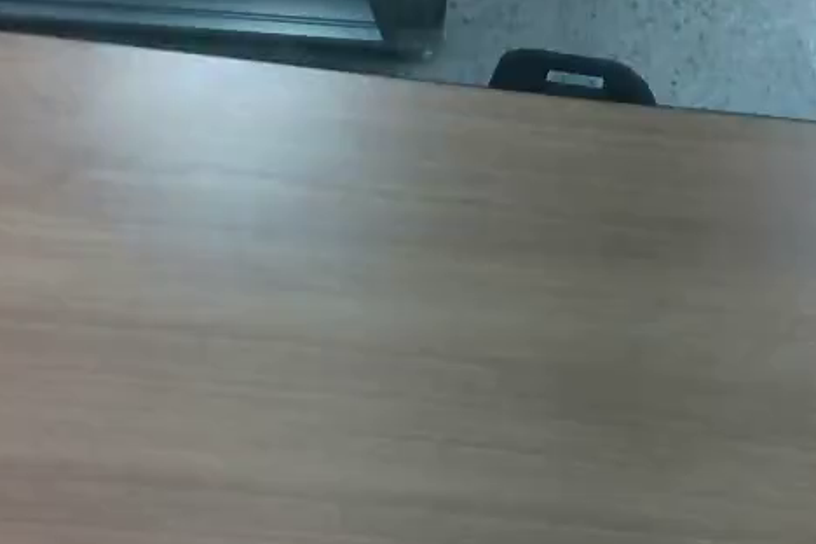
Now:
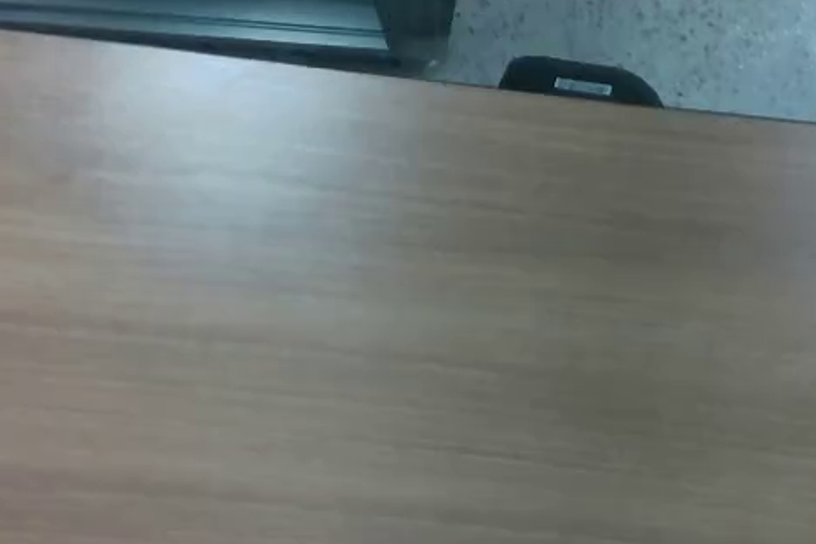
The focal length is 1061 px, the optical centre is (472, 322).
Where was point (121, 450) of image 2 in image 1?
[121, 444]
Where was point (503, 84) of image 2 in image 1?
[496, 79]
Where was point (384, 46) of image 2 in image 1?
[378, 37]
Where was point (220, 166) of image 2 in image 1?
[216, 165]
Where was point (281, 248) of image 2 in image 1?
[277, 245]
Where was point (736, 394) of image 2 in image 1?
[724, 387]
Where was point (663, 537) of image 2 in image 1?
[652, 527]
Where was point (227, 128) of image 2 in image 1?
[223, 127]
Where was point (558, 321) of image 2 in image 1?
[549, 316]
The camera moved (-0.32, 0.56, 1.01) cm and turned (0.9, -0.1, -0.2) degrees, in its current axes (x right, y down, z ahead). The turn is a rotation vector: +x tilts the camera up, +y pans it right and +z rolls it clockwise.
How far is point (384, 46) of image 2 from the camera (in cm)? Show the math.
Match in image 1: (378, 37)
Lens distortion: small
Corrected for the turn = (378, 37) rotated by (-0.9, 0.1, 0.2) degrees = (381, 55)
Disparity in y = 55 - 46 = 9 px, too small to triangulate
Estimated depth ~ 105.4 cm
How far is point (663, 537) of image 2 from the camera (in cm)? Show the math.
Match in image 1: (652, 527)
Lens distortion: small
Corrected for the turn = (652, 527) rotated by (-0.9, 0.1, 0.2) degrees = (654, 545)
Disparity in x = 654 - 663 = -9 px, too small to triangulate
Estimated depth ~ 55.3 cm
